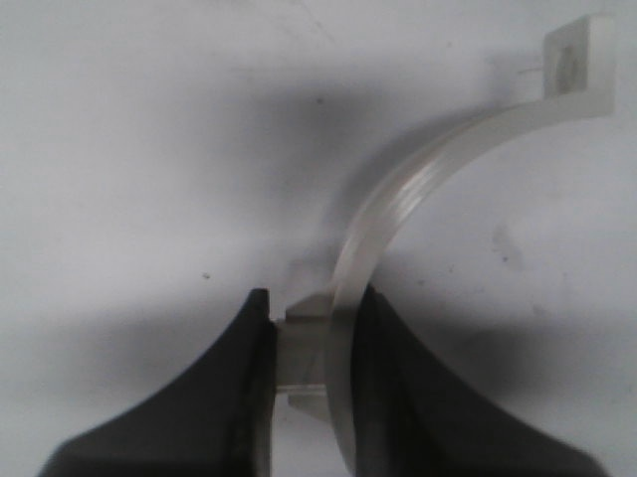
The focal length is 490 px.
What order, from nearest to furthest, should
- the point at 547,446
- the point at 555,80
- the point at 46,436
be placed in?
the point at 547,446, the point at 555,80, the point at 46,436

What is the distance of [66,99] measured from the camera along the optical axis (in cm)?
13.8

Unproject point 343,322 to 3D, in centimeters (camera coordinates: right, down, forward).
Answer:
(0.6, 2.7, 12.3)

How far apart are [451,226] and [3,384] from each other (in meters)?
0.141

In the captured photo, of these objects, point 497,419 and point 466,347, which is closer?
point 497,419

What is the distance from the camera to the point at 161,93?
140 mm

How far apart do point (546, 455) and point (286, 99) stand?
0.367 ft

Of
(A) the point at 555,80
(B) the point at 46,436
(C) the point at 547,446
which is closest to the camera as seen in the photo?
(C) the point at 547,446

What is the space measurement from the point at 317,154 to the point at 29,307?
0.094 m

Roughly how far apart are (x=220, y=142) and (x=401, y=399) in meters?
0.092

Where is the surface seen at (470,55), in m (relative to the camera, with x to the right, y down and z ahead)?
(0.046, -0.049, 0.149)

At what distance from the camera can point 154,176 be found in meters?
0.142

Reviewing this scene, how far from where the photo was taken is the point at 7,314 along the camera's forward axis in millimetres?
141

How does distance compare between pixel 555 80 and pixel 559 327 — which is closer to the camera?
pixel 555 80

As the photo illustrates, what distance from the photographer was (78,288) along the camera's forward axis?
5.62 inches

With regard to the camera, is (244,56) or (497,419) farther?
(244,56)

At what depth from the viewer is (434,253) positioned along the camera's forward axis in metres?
0.154

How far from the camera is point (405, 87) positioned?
0.485 ft

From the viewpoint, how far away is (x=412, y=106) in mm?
149

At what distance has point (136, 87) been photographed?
0.140 m

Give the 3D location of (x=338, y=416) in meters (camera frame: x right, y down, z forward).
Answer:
(0.005, 0.052, 0.127)

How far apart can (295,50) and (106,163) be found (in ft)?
0.208

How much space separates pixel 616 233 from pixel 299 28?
0.121 metres
